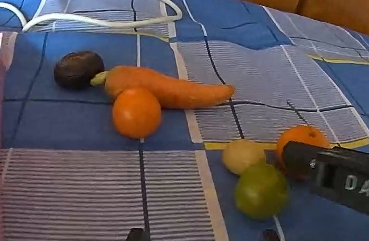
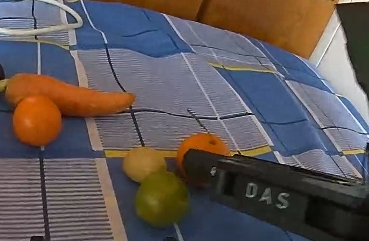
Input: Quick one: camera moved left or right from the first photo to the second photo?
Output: Right.
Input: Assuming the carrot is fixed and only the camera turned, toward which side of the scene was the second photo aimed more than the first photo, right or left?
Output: Right.
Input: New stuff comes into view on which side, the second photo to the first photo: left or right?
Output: Left.
